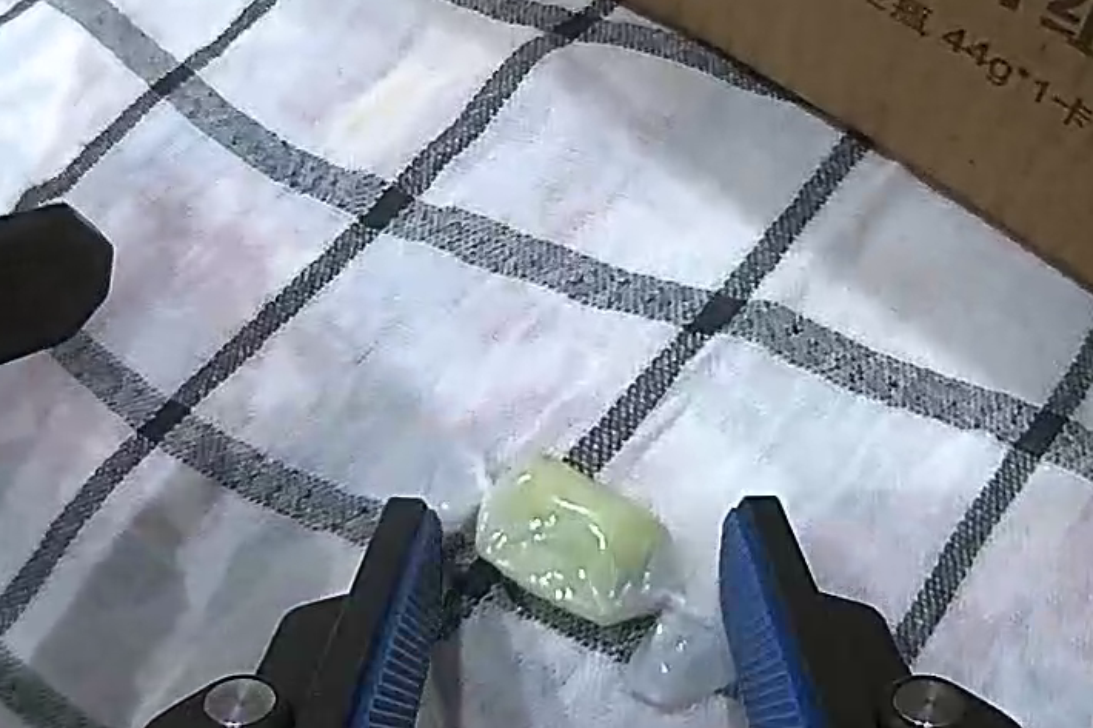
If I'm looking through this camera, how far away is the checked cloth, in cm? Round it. 16 cm
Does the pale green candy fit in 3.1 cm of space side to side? yes
